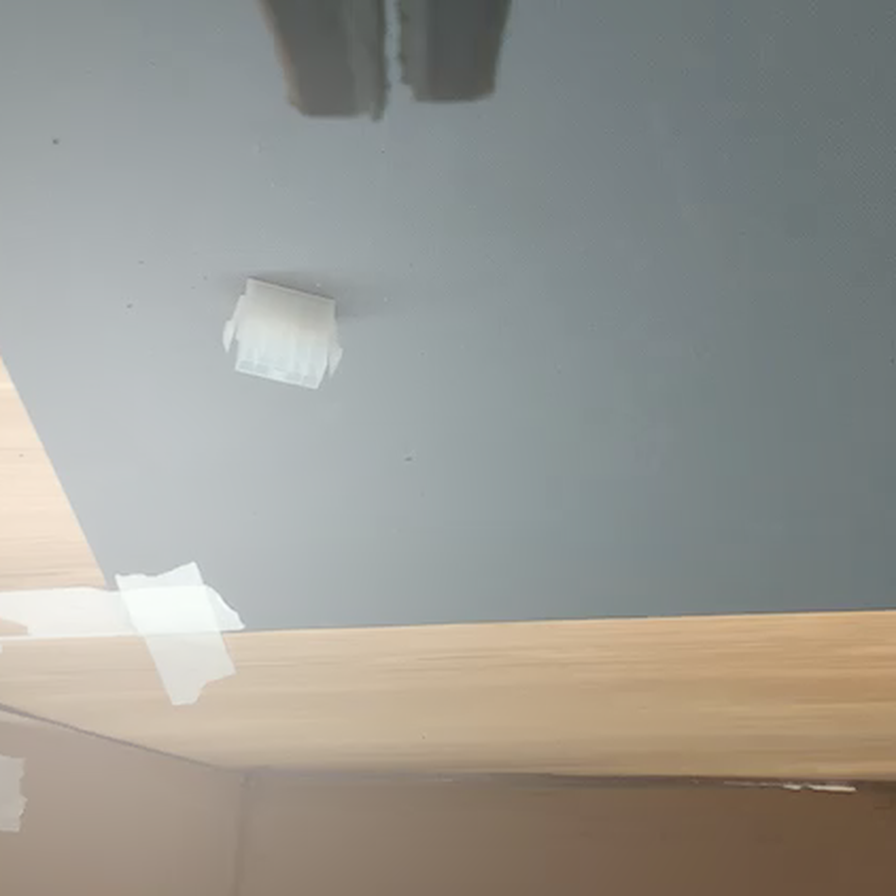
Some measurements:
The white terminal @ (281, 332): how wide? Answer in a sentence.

In reality, the white terminal @ (281, 332) is 3.0 cm wide.

